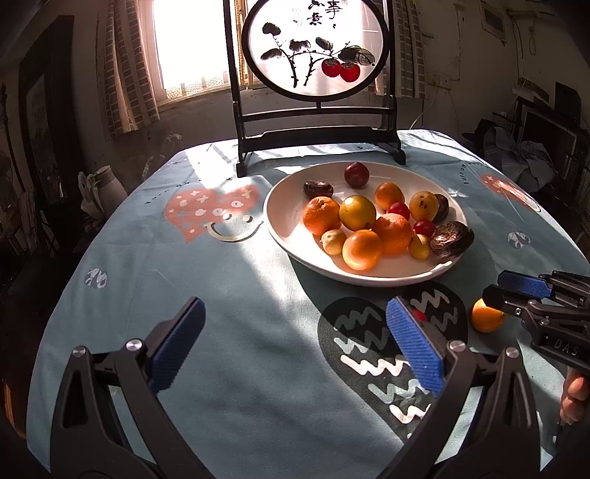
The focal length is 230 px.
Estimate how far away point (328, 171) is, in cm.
35.9
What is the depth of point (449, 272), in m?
0.21
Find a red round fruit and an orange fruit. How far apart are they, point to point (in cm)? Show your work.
Red round fruit: at (357, 175), depth ~ 32.9 cm
Orange fruit: at (361, 250), depth ~ 19.7 cm
Gap across the image ~ 10.9 cm
Depth gap = 32.9 - 19.7 = 13.2 cm
Distance = sqrt(gap across the image**2 + depth gap**2) = sqrt(10.9**2 + 13.2**2) = 17.1 cm
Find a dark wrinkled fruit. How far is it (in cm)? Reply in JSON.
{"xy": [451, 238], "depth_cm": 17.3}
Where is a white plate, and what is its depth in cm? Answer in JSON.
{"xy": [285, 202], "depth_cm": 30.6}
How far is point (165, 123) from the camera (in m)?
0.93
